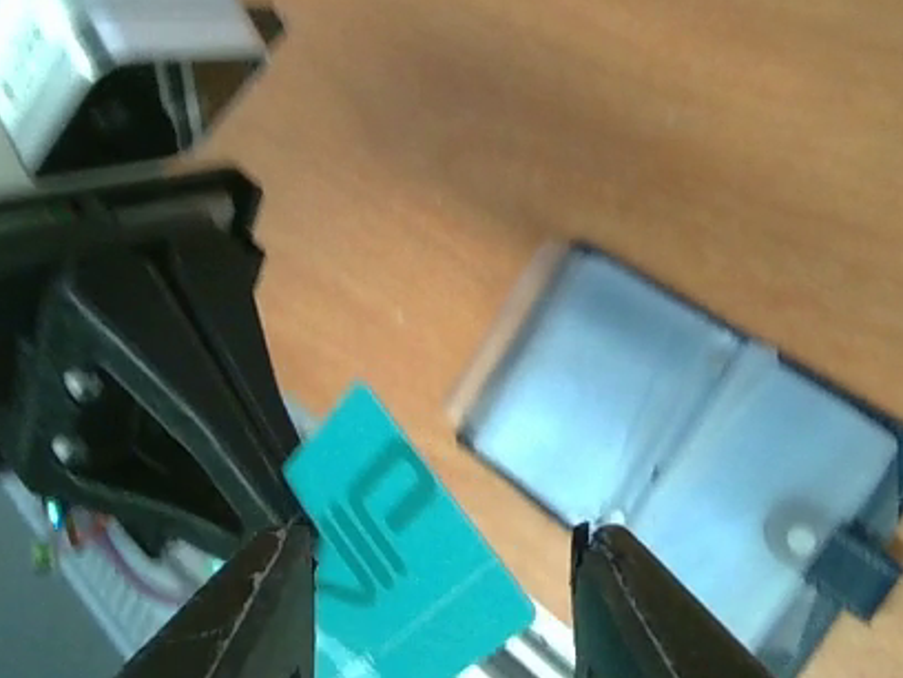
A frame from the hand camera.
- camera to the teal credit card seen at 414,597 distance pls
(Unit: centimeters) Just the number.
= 16.8
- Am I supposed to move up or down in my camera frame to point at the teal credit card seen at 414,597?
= down
